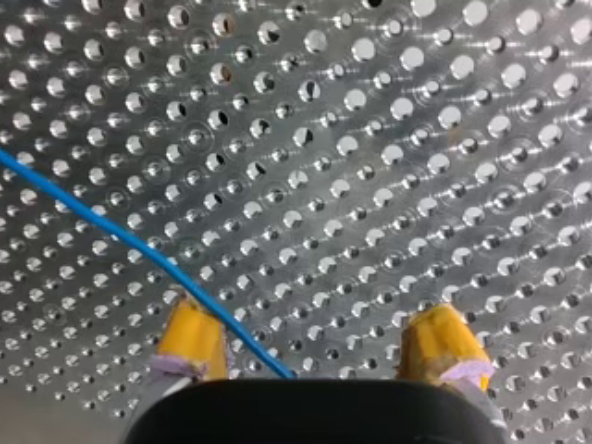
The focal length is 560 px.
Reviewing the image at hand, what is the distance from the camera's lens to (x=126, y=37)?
0.251 m

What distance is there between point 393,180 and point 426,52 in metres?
0.055

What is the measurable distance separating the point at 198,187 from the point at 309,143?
0.060m

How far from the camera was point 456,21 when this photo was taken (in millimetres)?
217

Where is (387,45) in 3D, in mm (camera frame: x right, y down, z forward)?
(37, -71, 226)

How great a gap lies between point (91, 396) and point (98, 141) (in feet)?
0.532

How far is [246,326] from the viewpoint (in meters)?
0.293

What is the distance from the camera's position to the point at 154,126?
0.870 ft

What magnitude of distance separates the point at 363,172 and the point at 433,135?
3.5 centimetres

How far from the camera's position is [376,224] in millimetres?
255

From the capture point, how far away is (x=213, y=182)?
267 millimetres

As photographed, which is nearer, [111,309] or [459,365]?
[459,365]

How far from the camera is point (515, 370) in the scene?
266mm

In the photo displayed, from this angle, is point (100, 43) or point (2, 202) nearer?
point (100, 43)

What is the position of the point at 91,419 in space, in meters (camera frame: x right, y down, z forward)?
(-0.127, 0.122, 0.347)

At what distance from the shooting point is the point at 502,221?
0.241 meters

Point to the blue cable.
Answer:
(91, 217)

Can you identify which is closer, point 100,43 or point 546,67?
point 546,67
